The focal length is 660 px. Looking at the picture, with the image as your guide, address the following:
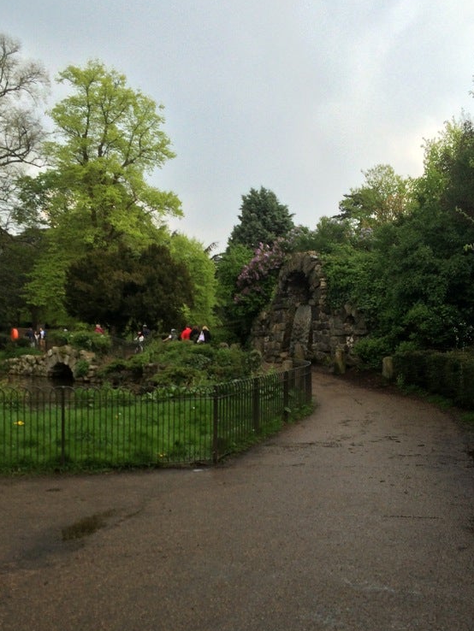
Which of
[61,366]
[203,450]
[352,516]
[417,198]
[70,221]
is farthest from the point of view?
[70,221]

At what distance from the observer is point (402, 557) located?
5714 mm

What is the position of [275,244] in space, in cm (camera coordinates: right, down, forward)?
(202, -377, 3521)

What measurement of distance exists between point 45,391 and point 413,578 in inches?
255

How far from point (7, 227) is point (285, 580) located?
38.3 meters

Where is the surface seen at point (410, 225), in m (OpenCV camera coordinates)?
(5.55, -2.88, 21.38)

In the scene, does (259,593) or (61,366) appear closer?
(259,593)

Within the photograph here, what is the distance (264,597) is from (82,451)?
545 centimetres

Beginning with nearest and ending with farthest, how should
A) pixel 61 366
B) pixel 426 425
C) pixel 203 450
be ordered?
pixel 203 450 < pixel 426 425 < pixel 61 366

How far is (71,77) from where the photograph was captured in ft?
120

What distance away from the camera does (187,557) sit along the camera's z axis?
569cm

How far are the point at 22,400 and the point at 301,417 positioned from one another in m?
6.38

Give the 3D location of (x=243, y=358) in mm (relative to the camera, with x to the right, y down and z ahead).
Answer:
(172, 1172, 17688)

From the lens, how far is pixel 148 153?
124ft

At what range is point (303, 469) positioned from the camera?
939cm

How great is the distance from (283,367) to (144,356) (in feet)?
15.0

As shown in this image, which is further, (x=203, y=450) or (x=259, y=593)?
(x=203, y=450)

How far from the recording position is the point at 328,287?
93.1ft

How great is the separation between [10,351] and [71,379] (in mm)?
8087

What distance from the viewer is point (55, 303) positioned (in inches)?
1471

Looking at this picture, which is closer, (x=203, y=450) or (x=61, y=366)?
(x=203, y=450)

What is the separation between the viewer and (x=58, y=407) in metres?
10.2

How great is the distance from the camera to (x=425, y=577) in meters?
5.25
